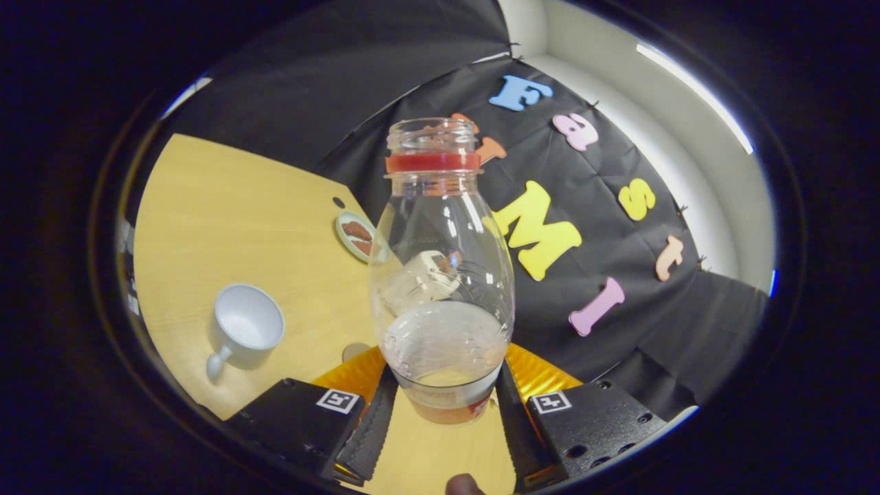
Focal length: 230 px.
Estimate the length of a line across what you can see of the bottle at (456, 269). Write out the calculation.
Real size ≈ 5.8 cm
Opposite edges: (369, 273), (511, 268)
Size in the image = √((511 - 369)² + (273 - 268)²) = 142 px
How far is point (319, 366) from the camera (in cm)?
26.2
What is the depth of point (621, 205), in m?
0.791
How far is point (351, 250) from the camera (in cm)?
58.1
